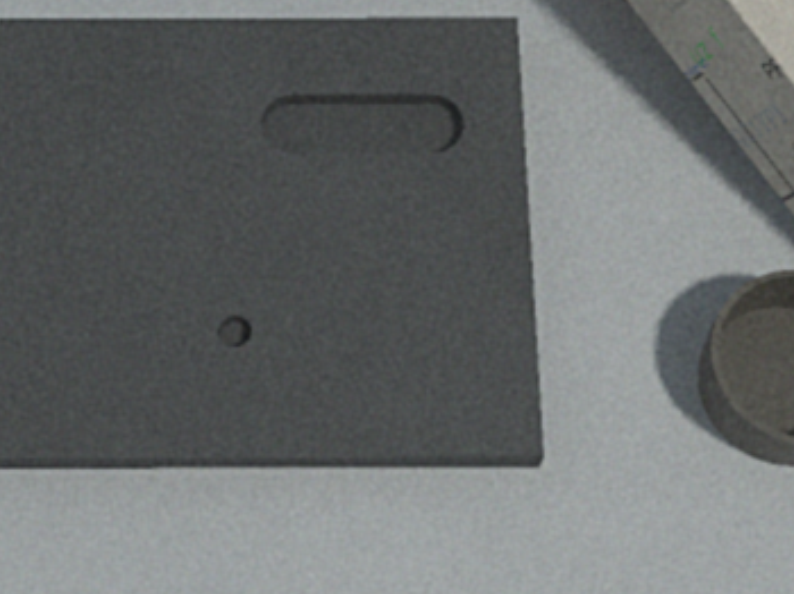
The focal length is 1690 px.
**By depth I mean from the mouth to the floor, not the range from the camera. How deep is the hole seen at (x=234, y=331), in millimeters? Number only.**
6

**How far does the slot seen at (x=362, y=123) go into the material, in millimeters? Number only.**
6

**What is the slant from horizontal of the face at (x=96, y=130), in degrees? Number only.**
0

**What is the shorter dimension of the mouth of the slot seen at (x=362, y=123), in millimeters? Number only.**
19

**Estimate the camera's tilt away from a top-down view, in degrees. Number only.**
22

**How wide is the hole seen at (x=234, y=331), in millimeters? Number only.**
9

